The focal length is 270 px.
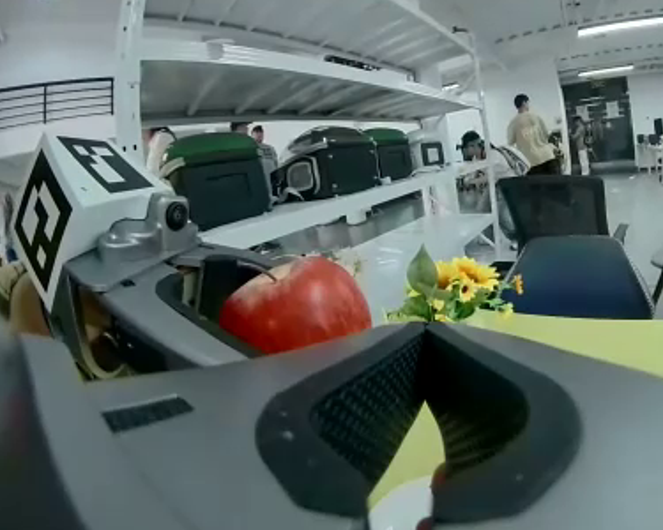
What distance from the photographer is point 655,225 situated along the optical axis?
1.553 m

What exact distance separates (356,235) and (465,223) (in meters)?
2.150

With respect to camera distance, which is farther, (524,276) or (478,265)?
(524,276)

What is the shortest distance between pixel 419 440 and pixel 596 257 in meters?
0.679

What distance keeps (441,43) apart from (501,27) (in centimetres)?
272.2

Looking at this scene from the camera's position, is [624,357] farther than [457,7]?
No

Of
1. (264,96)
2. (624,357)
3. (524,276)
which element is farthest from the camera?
(264,96)

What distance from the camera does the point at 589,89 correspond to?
2760mm

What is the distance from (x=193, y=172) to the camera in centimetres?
64.9

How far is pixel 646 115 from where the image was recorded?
222.7 centimetres

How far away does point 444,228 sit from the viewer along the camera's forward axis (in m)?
1.677

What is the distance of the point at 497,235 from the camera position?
1753mm

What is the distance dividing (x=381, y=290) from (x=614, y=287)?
0.806 m

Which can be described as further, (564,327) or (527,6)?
(527,6)

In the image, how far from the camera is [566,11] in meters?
1.484

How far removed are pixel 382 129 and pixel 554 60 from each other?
17.039 ft

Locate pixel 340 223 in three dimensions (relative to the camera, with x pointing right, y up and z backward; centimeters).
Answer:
(12.6, 64.7, -429.3)

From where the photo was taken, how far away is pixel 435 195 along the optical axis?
211.4 cm

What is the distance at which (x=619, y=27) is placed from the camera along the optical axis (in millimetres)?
1045

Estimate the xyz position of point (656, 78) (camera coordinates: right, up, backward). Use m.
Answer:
(6.067, 3.320, -1.728)

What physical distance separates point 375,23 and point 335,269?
146.5 cm

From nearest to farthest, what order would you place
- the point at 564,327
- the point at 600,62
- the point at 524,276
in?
1. the point at 564,327
2. the point at 524,276
3. the point at 600,62

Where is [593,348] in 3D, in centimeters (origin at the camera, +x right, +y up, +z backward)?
(41.6, -17.8, -31.9)
